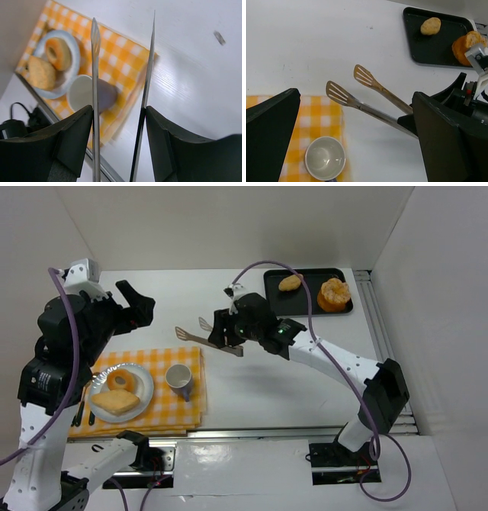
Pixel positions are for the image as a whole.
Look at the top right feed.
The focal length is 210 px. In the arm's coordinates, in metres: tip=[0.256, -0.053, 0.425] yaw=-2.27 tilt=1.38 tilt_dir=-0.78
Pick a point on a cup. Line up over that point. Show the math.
Cup: at (326, 159)
Where the gripper would land: (300, 154)
Error right in the picture ≈ 0.054 m
Error up in the picture ≈ -0.012 m
Picture right, in the arm's axes = (cos(yaw), sin(yaw)) = (cos(-2.27), sin(-2.27)) = (-0.644, -0.765)
Picture up, in the arm's axes = (-sin(yaw), cos(yaw)) = (0.765, -0.644)
Move = error right × picture right + error up × picture up = 0.054 × (-0.644, -0.765) + (-0.012) × (0.765, -0.644) = (-0.044, -0.034) m
Goal = tip + move = (0.256, -0.053) + (-0.044, -0.034) = (0.212, -0.087) m
Length of the move = √((-0.044)² + (-0.034)²) = 0.056 m
Lined up before the move (within 0.02 m)? 0.056 ≥ 0.02, so no
